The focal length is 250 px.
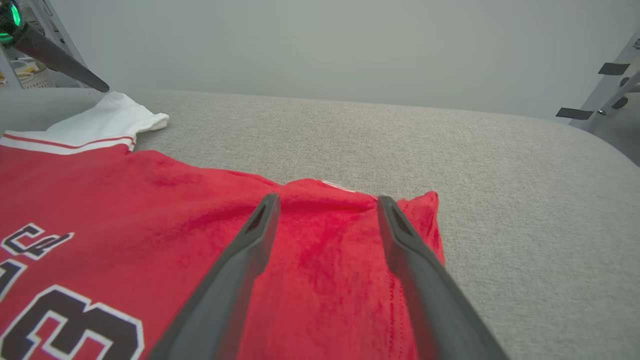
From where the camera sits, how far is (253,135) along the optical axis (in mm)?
261

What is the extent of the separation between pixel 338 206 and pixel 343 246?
0.030 meters

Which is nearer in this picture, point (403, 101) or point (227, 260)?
point (227, 260)

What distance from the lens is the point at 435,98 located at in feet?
1.684

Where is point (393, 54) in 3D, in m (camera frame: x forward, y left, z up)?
(0.469, -0.144, 0.240)

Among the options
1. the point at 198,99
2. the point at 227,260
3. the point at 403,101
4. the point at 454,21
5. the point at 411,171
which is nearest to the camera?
the point at 227,260

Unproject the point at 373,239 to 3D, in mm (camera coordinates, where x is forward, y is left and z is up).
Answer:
(164, -37, -40)

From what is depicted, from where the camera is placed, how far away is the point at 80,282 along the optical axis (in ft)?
0.477

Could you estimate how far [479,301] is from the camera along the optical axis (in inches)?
5.62

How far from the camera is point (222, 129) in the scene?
269 millimetres

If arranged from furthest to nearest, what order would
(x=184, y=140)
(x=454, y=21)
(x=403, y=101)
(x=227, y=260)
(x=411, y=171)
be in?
(x=403, y=101), (x=454, y=21), (x=184, y=140), (x=411, y=171), (x=227, y=260)

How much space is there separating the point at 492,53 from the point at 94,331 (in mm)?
621

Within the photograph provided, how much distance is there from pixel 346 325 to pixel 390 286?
0.113 ft

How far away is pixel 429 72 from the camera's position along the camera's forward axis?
0.480 metres

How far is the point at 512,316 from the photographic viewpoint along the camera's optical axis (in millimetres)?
137

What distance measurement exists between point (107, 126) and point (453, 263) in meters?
0.352

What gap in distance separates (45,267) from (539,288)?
30.9cm

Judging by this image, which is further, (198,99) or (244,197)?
(198,99)

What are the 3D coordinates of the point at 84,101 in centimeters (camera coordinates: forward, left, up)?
(33.0, 32.9, 10.9)

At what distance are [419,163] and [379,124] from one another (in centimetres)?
8.1

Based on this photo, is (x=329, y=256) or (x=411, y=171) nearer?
(x=329, y=256)

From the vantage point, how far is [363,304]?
0.138 m

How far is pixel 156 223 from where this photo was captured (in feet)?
0.532
